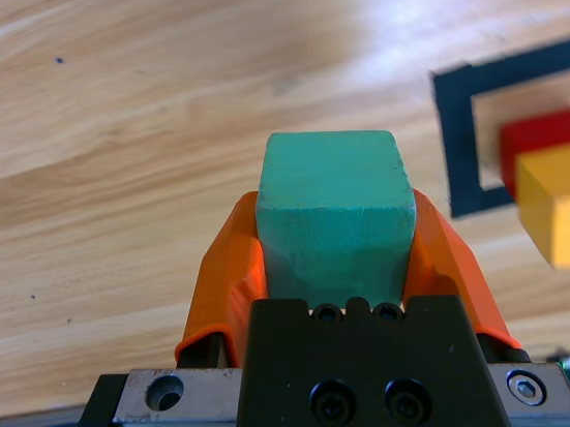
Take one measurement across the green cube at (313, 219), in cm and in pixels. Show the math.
Real size ~ 4.1 cm
Edge pixels: (256, 221), (416, 216)
Size in pixels = sqrt((416 - 256)**2 + (221 - 216)**2) = 160 px
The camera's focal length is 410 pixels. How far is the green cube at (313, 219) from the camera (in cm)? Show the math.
Distance from the camera = focal length * real size / size in pixels = 410 * 4.1 / 160 = 10.5 cm
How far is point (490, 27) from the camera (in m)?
0.203
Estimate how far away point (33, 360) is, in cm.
36.8
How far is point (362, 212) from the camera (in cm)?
10.4
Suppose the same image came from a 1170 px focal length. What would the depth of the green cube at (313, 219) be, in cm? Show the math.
Distance from the camera = focal length * real size / size in pixels = 1170 * 4.1 / 160 = 30.0 cm
